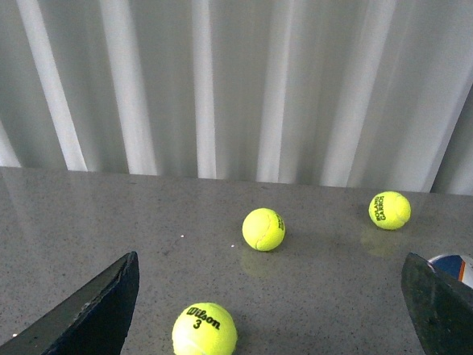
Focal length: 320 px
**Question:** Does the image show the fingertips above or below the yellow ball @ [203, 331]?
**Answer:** above

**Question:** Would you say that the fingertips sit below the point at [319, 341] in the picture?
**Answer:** no

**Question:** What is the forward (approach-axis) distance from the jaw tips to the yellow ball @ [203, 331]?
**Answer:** 5.4 inches

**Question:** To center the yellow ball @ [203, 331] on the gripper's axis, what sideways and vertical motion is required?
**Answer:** left: 1.7 inches / down: 8.2 inches

